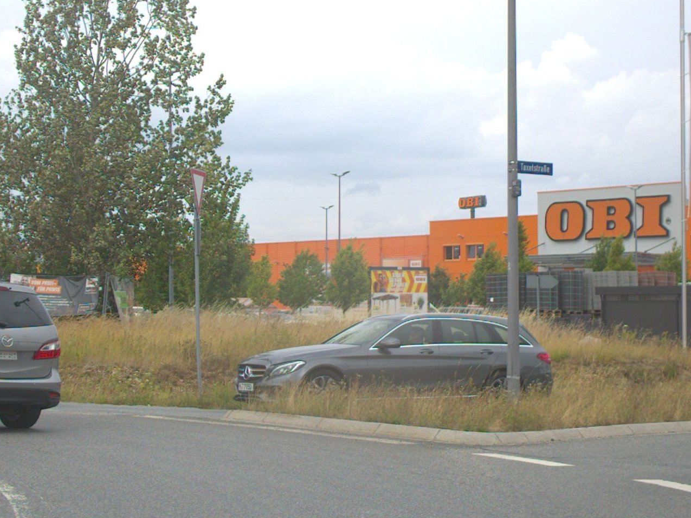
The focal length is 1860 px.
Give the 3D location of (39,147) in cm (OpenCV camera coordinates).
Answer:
(-714, -260, 4312)

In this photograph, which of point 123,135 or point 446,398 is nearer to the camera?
point 446,398

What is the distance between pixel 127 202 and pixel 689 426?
24.9 meters

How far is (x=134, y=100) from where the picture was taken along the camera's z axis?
152 ft

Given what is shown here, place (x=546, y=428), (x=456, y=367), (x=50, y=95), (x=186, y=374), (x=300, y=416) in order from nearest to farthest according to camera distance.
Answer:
(x=546, y=428)
(x=300, y=416)
(x=456, y=367)
(x=186, y=374)
(x=50, y=95)

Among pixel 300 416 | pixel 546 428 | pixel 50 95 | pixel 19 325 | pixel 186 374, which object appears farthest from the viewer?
pixel 50 95

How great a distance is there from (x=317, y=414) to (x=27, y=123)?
24.4m

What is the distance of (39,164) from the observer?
4429cm

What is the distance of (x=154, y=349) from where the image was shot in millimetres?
33332

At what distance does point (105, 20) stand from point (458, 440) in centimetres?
2867

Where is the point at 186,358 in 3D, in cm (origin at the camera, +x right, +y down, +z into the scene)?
(-281, 175, 3262)

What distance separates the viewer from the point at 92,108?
44.0 meters

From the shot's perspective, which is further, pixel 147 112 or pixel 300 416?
pixel 147 112

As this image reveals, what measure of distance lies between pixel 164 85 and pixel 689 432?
2716cm

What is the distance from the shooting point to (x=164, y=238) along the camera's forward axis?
45.2 m

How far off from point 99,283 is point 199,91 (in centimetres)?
522

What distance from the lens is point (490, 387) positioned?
26055 mm

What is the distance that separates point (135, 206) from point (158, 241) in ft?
8.67

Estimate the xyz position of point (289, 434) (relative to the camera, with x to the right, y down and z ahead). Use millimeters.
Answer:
(-610, 1916, 20382)

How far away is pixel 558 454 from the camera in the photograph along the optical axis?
61.3ft

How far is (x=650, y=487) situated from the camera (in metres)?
14.5

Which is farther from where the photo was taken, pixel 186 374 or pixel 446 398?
pixel 186 374

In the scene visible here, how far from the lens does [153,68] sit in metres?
45.9
